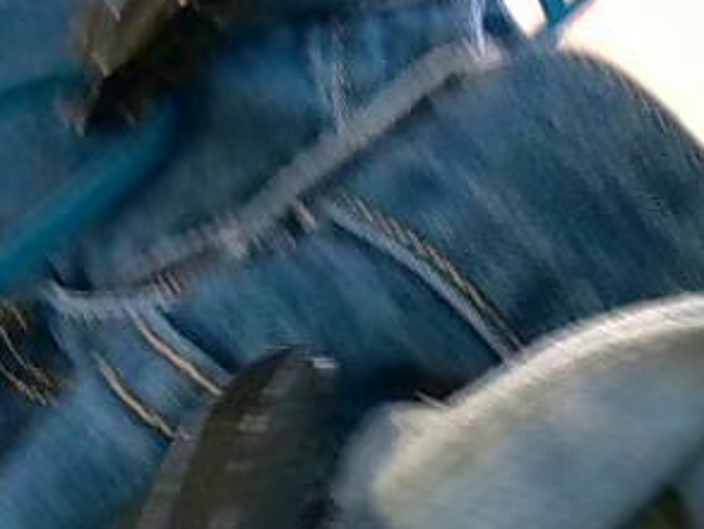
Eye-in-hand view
please estimate depth for the spot at pixel column 659, row 381 Answer: 10 cm
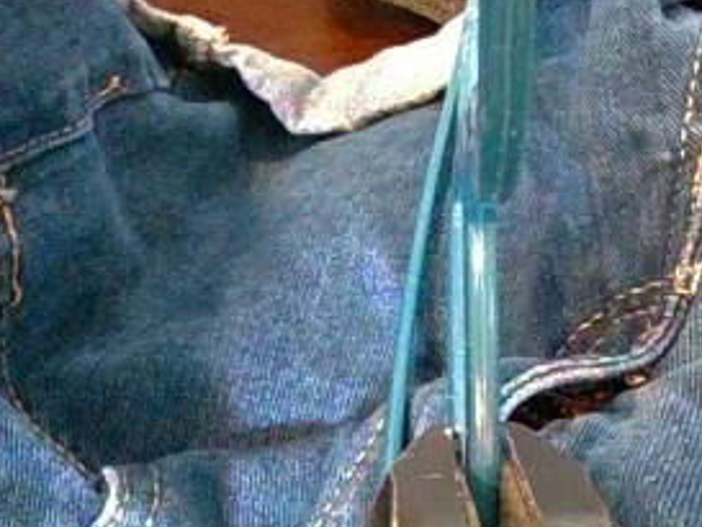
please estimate depth for the spot at pixel column 253, row 253 Answer: 21 cm
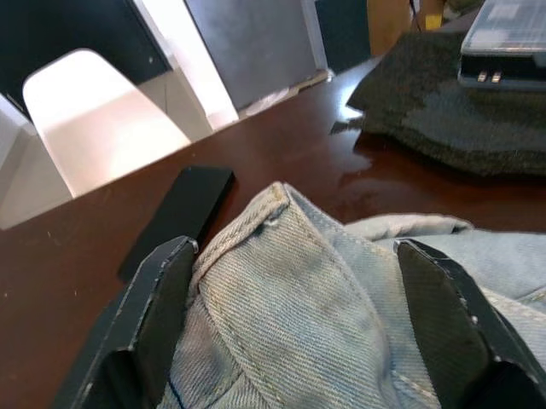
please estimate depth for the spot at pixel column 484, row 348 Answer: 7 cm
